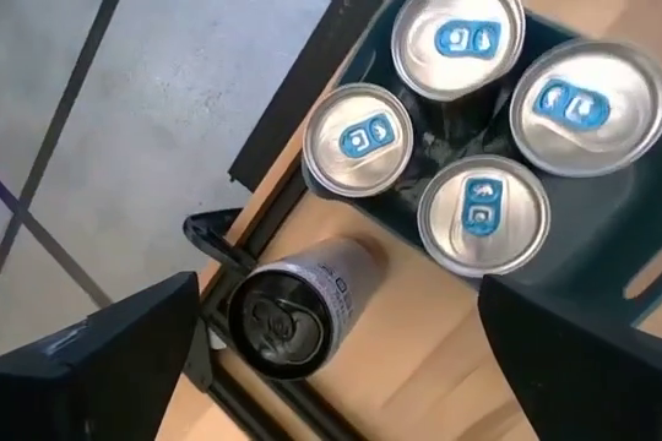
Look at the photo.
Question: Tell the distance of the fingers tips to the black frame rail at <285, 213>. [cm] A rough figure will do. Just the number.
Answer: 23

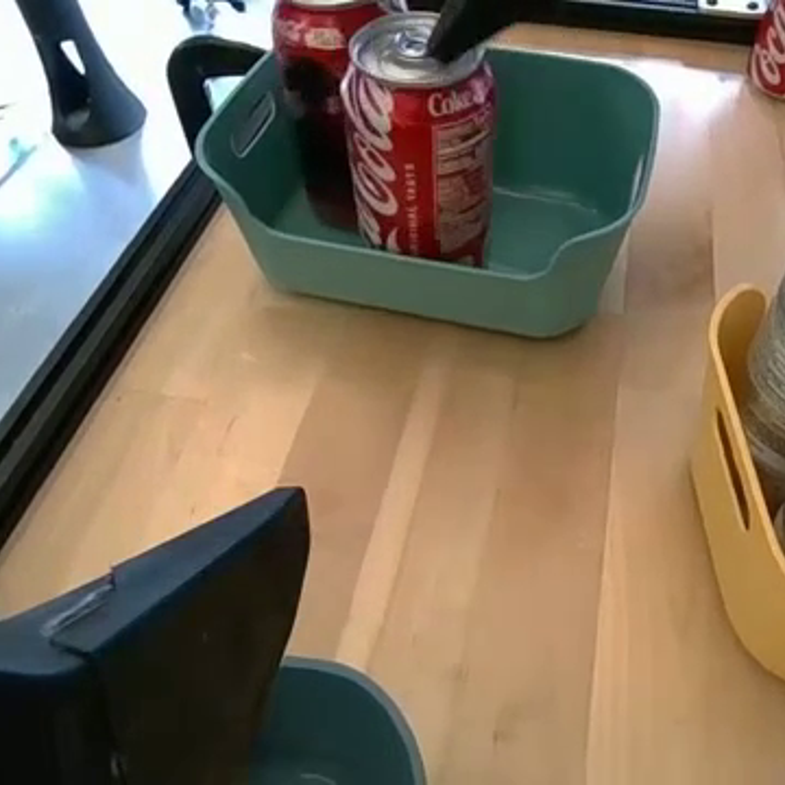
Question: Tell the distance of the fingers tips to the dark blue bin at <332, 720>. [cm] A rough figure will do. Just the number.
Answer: 13

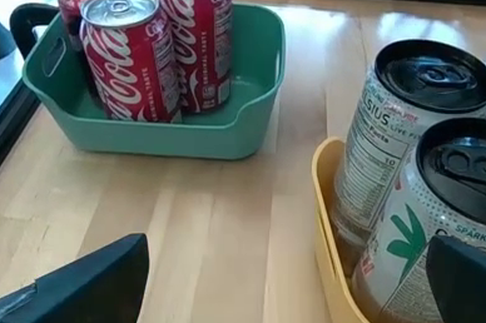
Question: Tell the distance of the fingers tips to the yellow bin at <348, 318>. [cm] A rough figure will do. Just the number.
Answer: 14

